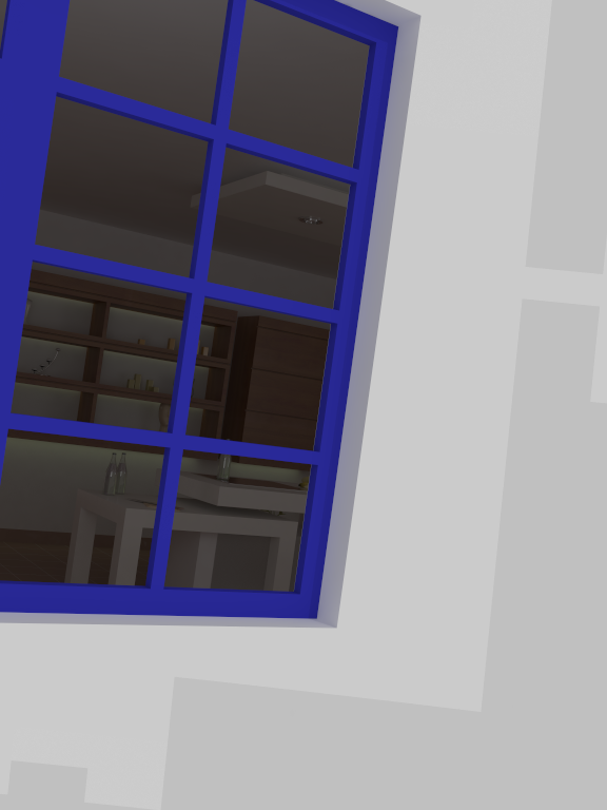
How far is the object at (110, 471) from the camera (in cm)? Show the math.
Edges: (114, 452), (109, 495)
True span: about 23.4 cm
Span in pixels = sqrt((114 - 109)^2 + (495 - 452)^2) = 43 px
Focal length: about 930 px
Distance = focal length * true span / span in pixels = 930 * 23.4 / 43 = 506.1 cm
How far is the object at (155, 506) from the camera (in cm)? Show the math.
Edges: (143, 504), (179, 509)
True span: about 19.2 cm
Span in pixels = sqrt((179 - 143)^2 + (509 - 504)^2) = 36 px
Distance = focal length * true span / span in pixels = 930 * 19.2 / 36 = 496.0 cm
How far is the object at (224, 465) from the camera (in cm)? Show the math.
Edges: (225, 453), (222, 480)
True span: about 15.4 cm
Span in pixels = sqrt((225 - 222)^2 + (480 - 453)^2) = 27 px
Distance = focal length * true span / span in pixels = 930 * 15.4 / 27 = 530.4 cm
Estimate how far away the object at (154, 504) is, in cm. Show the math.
Edges: (130, 501), (182, 507)
True span: about 27.5 cm
Span in pixels = sqrt((182 - 130)^2 + (507 - 501)^2) = 52 px
Distance = focal length * true span / span in pixels = 930 * 27.5 / 52 = 491.8 cm
